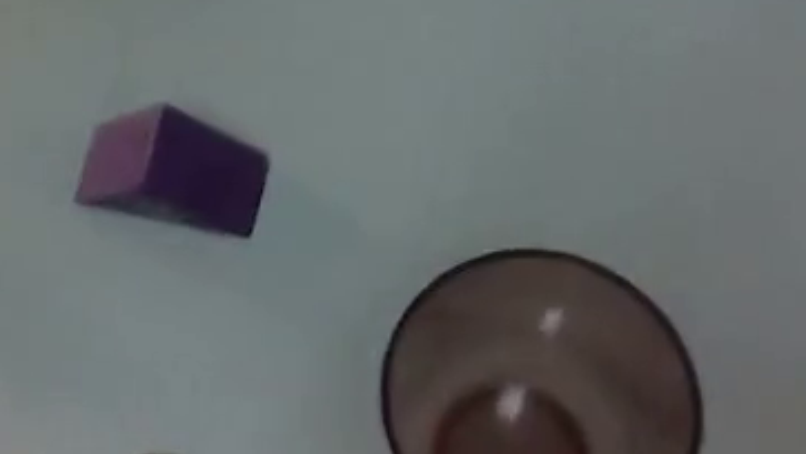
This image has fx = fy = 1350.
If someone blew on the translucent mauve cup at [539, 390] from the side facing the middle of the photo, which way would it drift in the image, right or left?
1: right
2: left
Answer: 1
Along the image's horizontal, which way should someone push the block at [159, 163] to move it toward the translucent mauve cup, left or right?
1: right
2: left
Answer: 1
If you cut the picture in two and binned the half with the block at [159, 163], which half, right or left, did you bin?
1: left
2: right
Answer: 1
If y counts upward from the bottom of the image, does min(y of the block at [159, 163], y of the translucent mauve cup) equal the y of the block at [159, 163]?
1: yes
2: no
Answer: 2
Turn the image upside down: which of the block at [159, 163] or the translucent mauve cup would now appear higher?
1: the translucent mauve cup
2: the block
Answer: 1
